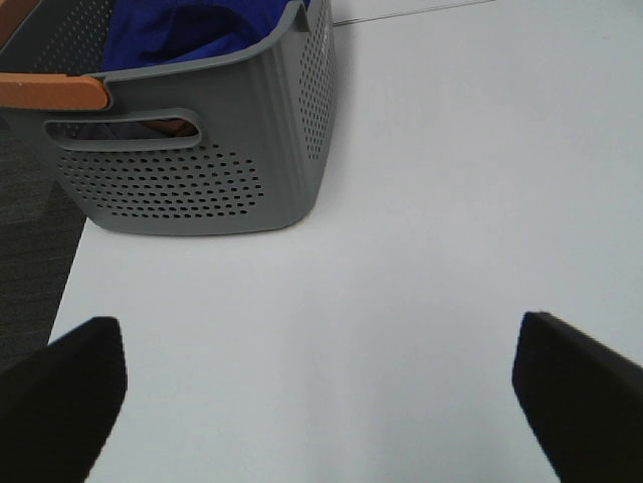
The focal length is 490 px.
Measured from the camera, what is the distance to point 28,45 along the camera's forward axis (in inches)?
17.43

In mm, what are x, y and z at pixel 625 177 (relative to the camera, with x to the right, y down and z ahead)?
(278, -38, 455)

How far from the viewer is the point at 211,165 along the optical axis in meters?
0.398

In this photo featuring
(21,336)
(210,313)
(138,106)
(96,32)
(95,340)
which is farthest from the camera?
(21,336)

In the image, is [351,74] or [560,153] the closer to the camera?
[560,153]

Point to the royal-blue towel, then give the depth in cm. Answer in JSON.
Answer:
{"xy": [186, 28], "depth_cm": 52.5}

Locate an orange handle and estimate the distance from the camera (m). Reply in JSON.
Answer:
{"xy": [55, 93], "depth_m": 0.332}

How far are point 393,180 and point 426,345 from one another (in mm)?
175

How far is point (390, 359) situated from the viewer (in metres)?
0.376

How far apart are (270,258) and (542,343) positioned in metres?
0.355

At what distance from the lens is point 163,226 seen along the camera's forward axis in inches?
18.28

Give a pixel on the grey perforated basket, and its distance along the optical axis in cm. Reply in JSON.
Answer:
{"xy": [202, 171], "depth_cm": 39.8}

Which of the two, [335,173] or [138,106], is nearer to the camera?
[138,106]

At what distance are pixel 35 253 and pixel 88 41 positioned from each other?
1.064m

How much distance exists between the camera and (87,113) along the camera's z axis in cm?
34.9

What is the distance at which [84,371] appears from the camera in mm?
101

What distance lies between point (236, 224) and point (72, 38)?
0.854ft

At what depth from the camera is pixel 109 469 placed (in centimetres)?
35.4

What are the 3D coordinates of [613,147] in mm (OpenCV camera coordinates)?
(281, -69, 479)

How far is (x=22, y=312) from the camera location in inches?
50.30
